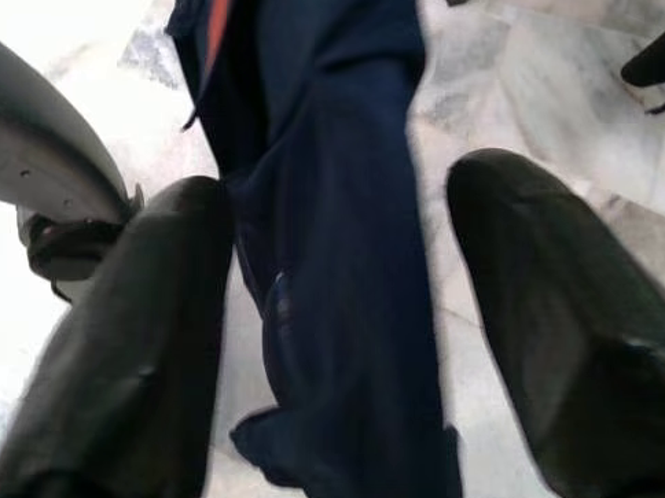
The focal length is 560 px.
<question>At what distance from the camera does the surface at [506, 233] appear in inches? A rough figure will do. Leave out the unit.</question>
<answer>3</answer>
<question>Can you tell how far the surface at [565, 169] is from the camera in inches? A rough figure will do. Leave out the unit.</question>
<answer>37</answer>
<question>Please tell me the depth of the surface at [166, 253] as seen from the camera. (in inches) A rough figure will do. Leave out the unit.</question>
<answer>3</answer>
